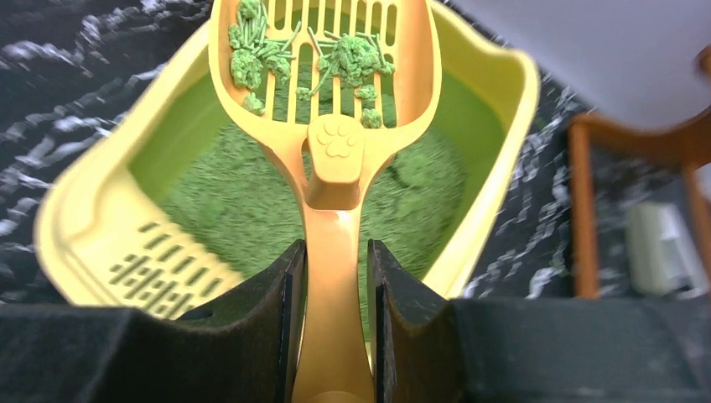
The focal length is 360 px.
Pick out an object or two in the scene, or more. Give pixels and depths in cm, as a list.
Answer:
- scoop handle (335, 277): 12.2 cm

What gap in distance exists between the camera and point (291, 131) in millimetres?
139

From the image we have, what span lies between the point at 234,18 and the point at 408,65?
0.084 meters

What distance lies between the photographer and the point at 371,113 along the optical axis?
170mm

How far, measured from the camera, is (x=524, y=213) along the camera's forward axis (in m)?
0.422

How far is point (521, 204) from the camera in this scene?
0.426 metres

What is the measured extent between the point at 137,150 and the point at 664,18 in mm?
593

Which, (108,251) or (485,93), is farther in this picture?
(485,93)

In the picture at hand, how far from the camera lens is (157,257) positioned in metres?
0.236

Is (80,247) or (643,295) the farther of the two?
(643,295)

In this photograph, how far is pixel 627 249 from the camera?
0.424 metres

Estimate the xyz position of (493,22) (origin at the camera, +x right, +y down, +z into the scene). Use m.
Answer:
(0.211, -0.281, 0.555)

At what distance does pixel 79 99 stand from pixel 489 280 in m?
0.458

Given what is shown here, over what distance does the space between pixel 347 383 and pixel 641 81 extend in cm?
59.5

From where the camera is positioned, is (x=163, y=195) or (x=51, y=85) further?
(x=51, y=85)

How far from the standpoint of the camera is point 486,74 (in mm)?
330

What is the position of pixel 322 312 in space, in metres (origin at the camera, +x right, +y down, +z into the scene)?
(-0.011, 0.035, 0.117)

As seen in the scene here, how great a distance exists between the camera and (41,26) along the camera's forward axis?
38.9 cm
